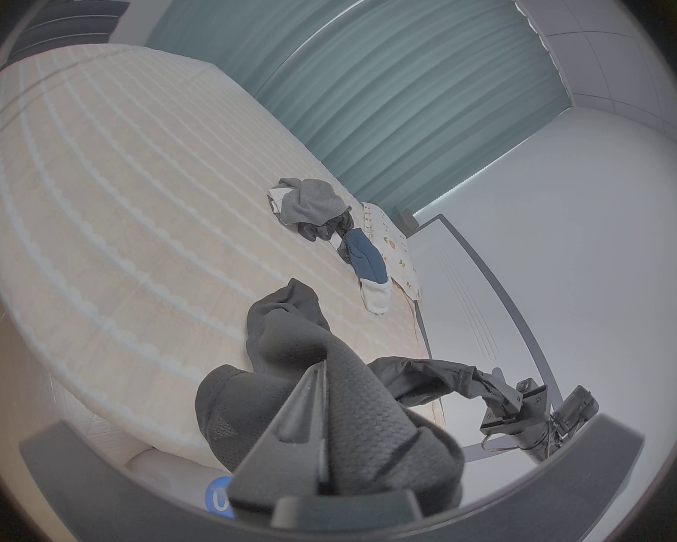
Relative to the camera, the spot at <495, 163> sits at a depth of 129.9 cm.
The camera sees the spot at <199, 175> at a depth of 33.2 cm.
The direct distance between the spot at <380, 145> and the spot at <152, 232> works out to 163.4 cm.
